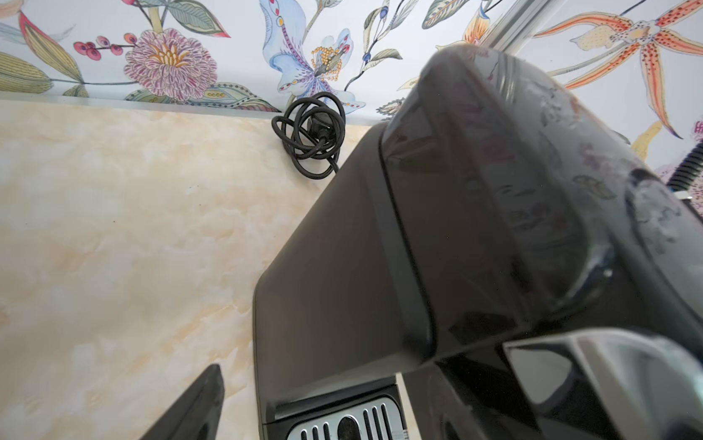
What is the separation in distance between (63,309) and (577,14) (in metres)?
0.66

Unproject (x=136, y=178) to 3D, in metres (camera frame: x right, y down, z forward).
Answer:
(-0.204, -0.037, 0.250)

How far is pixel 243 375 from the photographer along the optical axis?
0.22 m

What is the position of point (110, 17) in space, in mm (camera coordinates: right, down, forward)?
(-219, -172, 238)

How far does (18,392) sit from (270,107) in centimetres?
36.4

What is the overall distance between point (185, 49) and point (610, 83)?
1.761ft

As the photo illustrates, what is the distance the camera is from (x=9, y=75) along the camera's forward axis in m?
0.24

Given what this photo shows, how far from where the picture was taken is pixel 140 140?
0.27 m

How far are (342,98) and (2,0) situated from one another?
36.5 cm

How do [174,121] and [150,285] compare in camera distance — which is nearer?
[150,285]

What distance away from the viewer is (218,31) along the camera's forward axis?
0.29 metres

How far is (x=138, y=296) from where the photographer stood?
208 millimetres

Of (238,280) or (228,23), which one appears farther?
(228,23)

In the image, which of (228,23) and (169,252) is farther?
(228,23)

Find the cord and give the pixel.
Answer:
(311,137)

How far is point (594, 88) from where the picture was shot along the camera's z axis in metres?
0.42

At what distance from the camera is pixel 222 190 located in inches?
11.36

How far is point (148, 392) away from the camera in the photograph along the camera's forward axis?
186 millimetres
